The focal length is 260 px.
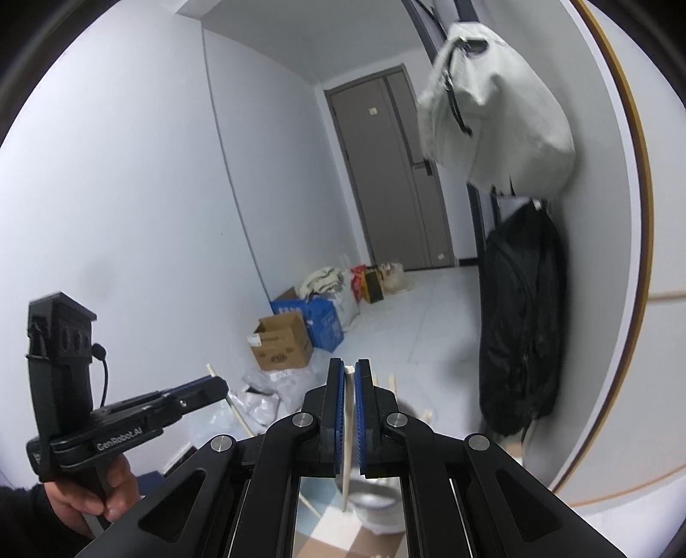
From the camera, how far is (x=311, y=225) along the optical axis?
1.911m

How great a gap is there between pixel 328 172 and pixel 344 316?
4.418 feet

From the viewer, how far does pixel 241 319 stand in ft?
4.131

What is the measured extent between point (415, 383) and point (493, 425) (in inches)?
25.88

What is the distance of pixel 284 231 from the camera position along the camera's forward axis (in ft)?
5.319

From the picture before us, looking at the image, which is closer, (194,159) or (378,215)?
(194,159)

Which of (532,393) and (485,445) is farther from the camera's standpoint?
(532,393)

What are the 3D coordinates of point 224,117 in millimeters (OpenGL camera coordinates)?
(-732, 1035, -1126)

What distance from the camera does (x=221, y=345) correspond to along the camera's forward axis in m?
1.131

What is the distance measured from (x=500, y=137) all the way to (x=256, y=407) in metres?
1.248

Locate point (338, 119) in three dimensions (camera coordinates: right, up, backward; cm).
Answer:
(-12.6, 173.2, -214.2)

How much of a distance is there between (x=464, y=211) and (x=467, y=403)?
1.778m

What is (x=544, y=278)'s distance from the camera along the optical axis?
1.064 ft

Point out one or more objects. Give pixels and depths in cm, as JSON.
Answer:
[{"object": "light grey plastic utensil holder", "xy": [377, 494], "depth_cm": 23.2}]

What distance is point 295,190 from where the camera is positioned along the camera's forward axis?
174.8 centimetres

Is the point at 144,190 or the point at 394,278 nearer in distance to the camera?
the point at 144,190

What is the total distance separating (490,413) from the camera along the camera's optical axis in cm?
46.6

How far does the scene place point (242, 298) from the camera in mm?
1282
